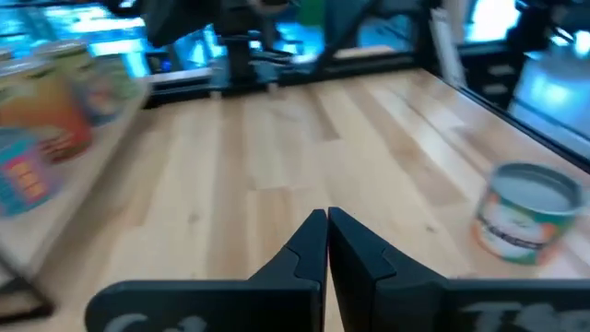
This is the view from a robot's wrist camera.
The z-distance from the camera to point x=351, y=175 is 34.1 cm.
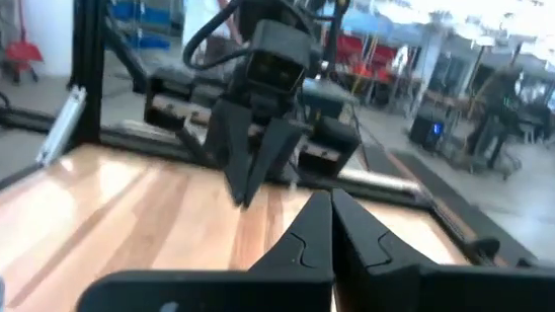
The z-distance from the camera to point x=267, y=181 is 70.6 cm.
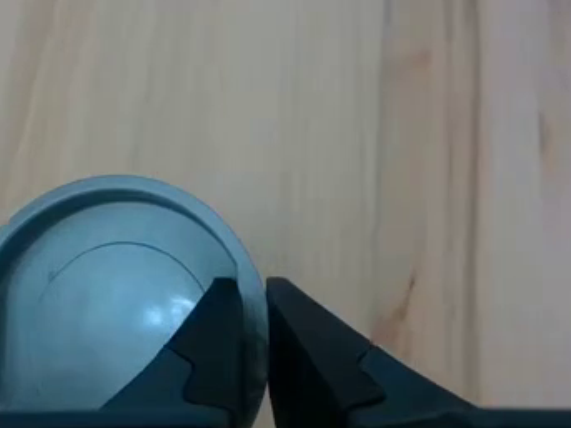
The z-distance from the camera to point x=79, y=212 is 11.3 cm.
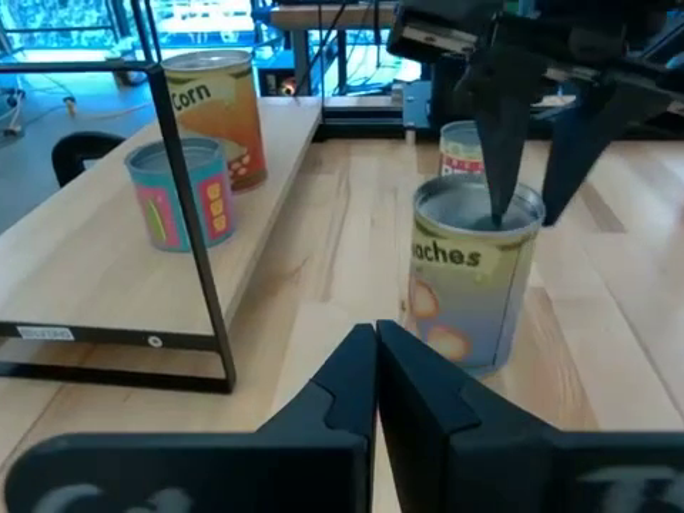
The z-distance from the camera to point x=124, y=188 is 38.4 cm.
